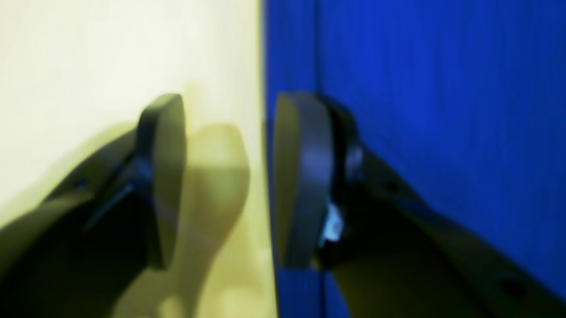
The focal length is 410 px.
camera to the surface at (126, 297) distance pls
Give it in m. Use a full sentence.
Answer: From the lens, the surface at (126, 297) is about 0.124 metres away.
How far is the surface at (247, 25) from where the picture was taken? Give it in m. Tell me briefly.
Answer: The surface at (247, 25) sits 0.147 metres from the camera.
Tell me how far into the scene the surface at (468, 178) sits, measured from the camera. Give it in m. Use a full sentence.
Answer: In this image, the depth of the surface at (468, 178) is roughly 0.165 metres.
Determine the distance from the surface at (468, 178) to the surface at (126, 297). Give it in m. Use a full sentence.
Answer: The segment joining the surface at (468, 178) and the surface at (126, 297) has a length of 0.132 metres.
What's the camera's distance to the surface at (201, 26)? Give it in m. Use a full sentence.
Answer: From the viewpoint of this photo, the surface at (201, 26) is 0.139 metres away.
